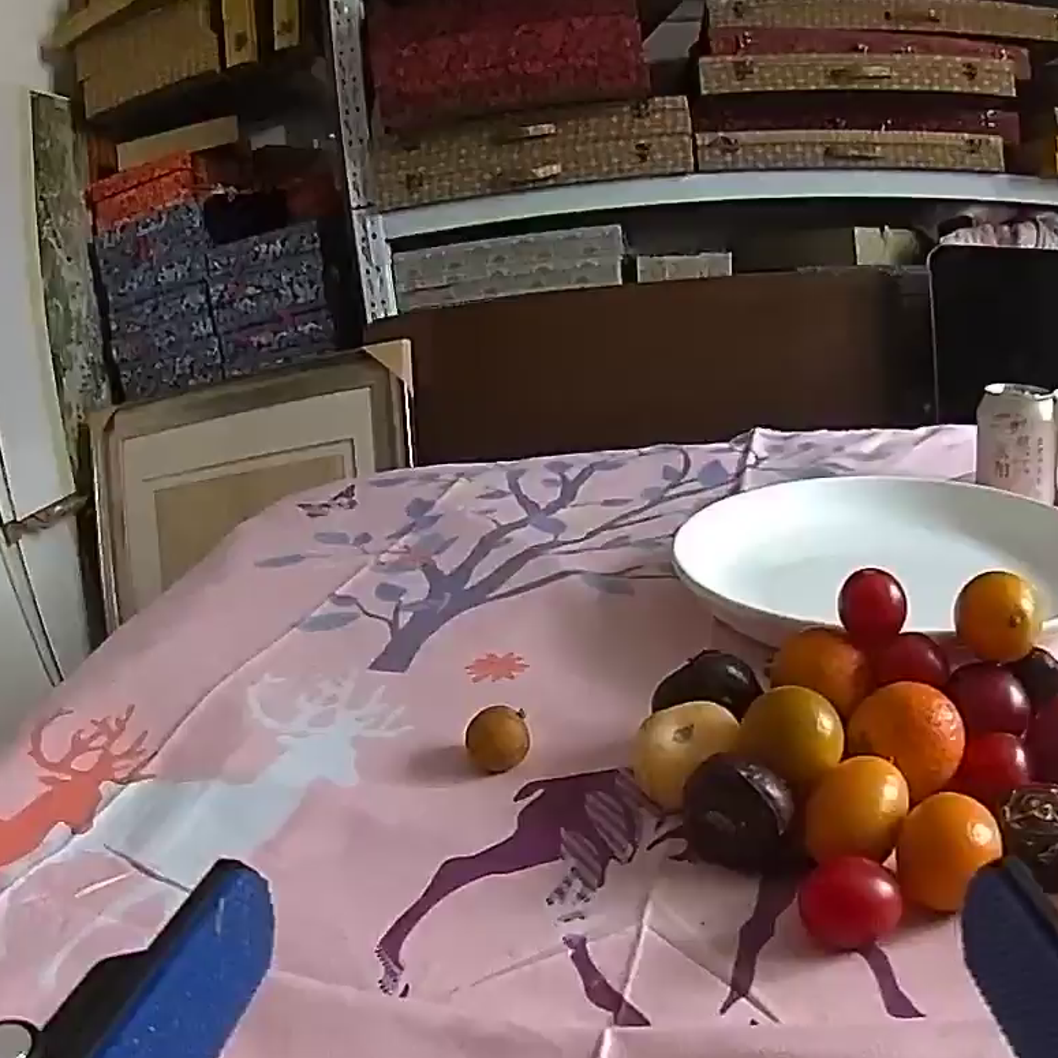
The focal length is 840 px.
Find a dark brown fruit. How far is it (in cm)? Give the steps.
Pixel: (737, 810)
Edges: (682, 806), (794, 818)
Span in pixels = √((794 - 682)² + (818 - 806)²) = 113 px
Actual span ≈ 3.8 cm
Distance = focal length · actual span / span in pixels = 840 · 3.8 / 113 = 28.2 cm
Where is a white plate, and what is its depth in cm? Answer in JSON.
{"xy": [767, 557], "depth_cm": 50.3}
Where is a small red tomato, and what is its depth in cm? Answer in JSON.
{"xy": [851, 903], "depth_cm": 23.2}
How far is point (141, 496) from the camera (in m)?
1.344
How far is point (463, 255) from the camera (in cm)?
130.3
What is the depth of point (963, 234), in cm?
123.8
